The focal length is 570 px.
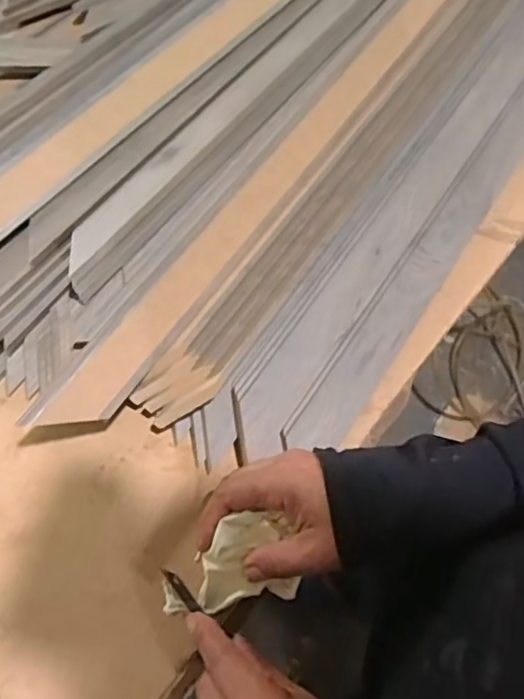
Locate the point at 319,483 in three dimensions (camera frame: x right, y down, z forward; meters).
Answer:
(0.033, 0.080, 0.355)

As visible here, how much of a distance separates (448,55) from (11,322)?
1.607 feet

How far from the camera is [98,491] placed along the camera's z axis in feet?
1.36

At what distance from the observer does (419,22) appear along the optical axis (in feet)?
1.92

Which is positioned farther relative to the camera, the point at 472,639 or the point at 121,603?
the point at 121,603

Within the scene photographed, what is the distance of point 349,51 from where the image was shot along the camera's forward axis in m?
0.55

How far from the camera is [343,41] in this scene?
0.55m

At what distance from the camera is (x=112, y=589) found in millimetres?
386

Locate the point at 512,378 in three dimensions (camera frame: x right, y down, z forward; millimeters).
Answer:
(577, 64, 1407)

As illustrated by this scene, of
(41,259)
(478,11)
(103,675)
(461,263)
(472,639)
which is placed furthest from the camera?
(478,11)

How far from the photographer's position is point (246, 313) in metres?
0.42

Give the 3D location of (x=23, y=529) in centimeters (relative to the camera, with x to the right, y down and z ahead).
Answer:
(-16.9, 12.6, 39.6)

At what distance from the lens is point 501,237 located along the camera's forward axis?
1.784 ft

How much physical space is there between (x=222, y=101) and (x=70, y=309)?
22.6 centimetres

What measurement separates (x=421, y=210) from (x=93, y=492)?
0.36 m

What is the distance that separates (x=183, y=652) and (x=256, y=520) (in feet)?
0.33

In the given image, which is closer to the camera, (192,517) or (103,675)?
(103,675)

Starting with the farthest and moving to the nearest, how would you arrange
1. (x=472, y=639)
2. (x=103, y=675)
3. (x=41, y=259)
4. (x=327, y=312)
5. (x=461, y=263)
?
(x=461, y=263)
(x=327, y=312)
(x=41, y=259)
(x=103, y=675)
(x=472, y=639)

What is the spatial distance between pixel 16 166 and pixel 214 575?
32.9cm

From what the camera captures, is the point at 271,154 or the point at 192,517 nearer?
the point at 192,517

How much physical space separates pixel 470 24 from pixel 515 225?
0.23 m

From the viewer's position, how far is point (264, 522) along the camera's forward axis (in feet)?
1.21

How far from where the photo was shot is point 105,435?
0.43 meters
